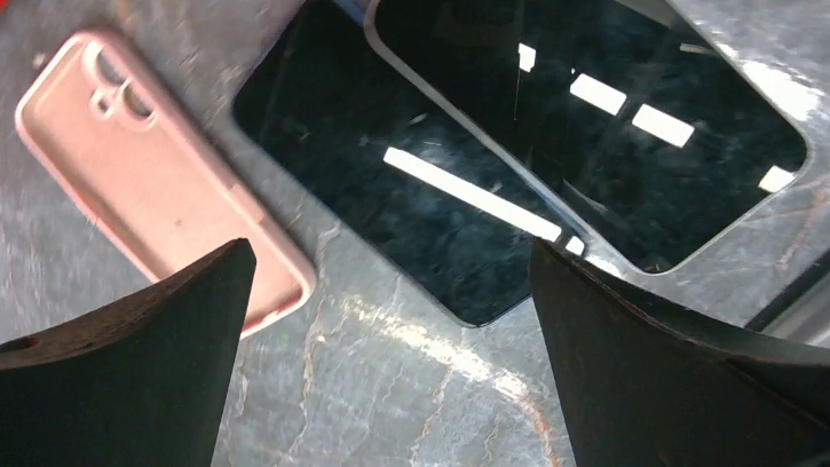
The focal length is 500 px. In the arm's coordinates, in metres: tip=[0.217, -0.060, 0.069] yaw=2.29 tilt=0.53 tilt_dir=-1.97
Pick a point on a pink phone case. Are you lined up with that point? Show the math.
Pink phone case: at (117, 143)
Going straight down, the gripper lands at: (424, 184)
Error right in the picture: about -0.145 m
Error up in the picture: about 0.007 m
Picture right, in the arm's axes = (cos(yaw), sin(yaw)) = (cos(2.29), sin(2.29)) = (-0.659, 0.752)
Picture up, in the arm's axes = (-sin(yaw), cos(yaw)) = (-0.752, -0.659)
Move = error right * picture right + error up * picture up = -0.145 * (-0.659, 0.752) + 0.007 * (-0.752, -0.659) = (0.090, -0.114) m
New position = tip + move = (0.217, -0.060) + (0.090, -0.114) = (0.307, -0.174) m
Distance to move = sqrt(0.090^2 + (-0.114)^2) = 0.145 m
Lined up (within 0.02 m)? 0.145 >= 0.02, so no
